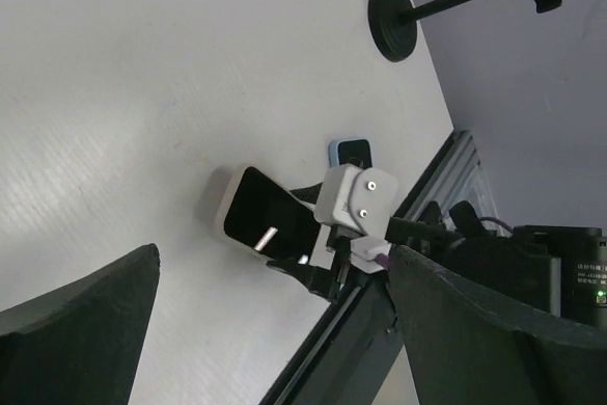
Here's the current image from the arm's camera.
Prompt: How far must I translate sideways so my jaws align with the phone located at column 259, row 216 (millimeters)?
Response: 16 millimetres to the left

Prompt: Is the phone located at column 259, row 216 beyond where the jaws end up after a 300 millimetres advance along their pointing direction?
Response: No

